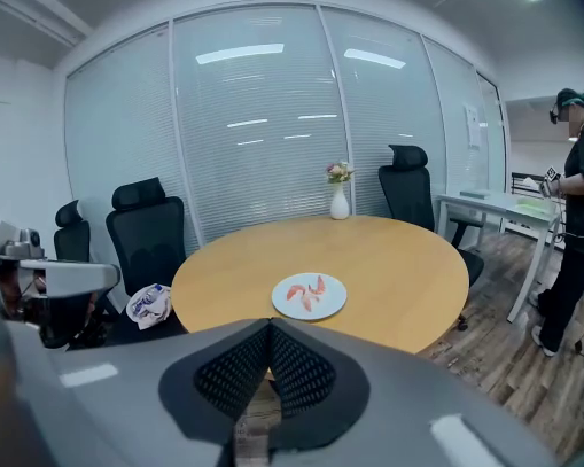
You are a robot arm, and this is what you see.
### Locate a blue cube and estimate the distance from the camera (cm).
not in frame

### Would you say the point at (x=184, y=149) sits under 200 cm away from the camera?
yes

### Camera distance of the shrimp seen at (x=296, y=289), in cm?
around 37.0 cm

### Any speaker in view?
no

